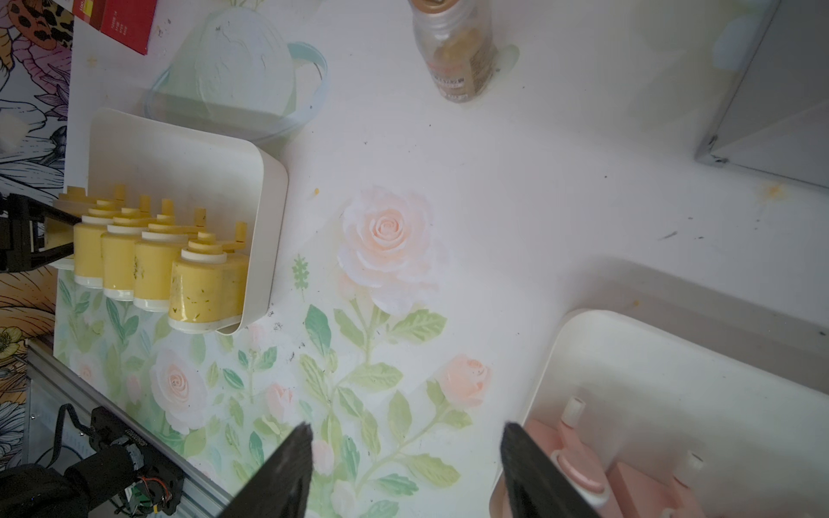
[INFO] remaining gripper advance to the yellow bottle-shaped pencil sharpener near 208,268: 171 mm
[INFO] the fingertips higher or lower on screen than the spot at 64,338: Lower
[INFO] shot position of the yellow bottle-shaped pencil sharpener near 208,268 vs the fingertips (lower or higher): Higher
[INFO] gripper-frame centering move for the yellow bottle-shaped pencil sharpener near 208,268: Left 181 mm / down 28 mm
